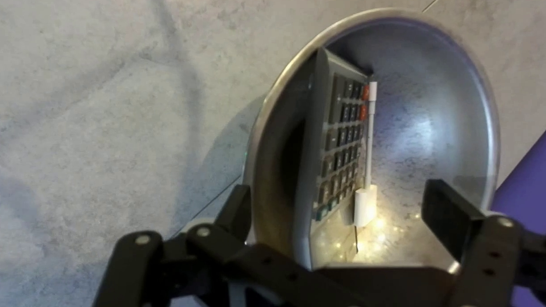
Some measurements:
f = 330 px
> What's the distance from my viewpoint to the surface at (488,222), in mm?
around 116 millimeters
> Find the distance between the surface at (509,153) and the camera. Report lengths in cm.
around 38.0 centimeters
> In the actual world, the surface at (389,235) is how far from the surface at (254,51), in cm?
around 17.9 centimeters
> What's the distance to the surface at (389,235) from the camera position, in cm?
around 26.7 centimeters
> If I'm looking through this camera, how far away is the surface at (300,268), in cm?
around 8.8 centimeters
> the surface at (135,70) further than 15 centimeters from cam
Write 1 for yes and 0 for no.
1
